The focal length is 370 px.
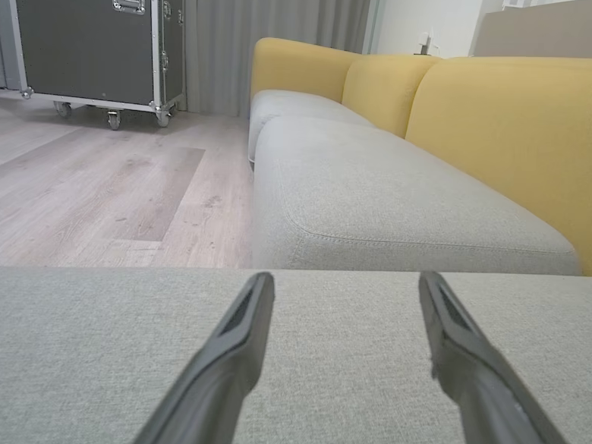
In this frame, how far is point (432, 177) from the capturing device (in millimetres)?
813

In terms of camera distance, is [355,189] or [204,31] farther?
[204,31]

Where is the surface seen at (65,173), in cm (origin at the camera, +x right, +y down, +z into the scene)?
(-90.7, -18.9, 159.5)

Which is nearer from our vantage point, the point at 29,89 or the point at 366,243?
the point at 366,243

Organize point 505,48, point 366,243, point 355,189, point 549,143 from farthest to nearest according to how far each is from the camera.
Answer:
point 505,48, point 549,143, point 355,189, point 366,243

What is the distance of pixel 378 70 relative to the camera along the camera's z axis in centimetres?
194.1

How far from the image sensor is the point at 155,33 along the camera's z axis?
2218mm

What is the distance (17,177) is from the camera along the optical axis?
1.49 m

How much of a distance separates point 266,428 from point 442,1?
2334 mm

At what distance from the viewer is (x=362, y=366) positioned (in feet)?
0.72

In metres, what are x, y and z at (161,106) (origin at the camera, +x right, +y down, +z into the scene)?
(-0.795, -0.685, 2.385)

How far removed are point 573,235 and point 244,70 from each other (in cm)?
318.9

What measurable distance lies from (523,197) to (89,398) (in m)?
0.91

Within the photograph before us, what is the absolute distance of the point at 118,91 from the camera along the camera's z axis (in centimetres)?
231.0

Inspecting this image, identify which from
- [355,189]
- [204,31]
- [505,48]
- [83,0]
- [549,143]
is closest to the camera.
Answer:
[355,189]

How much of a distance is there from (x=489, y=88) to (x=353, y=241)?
0.80 metres

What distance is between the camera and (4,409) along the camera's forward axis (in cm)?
17.9

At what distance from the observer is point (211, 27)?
10.681ft

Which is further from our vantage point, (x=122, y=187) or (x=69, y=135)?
(x=69, y=135)

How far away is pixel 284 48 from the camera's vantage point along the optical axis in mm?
2573

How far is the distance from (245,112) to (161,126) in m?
1.04

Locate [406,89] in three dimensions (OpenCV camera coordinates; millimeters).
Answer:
(468, -560, 1570)

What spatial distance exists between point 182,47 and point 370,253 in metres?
3.00
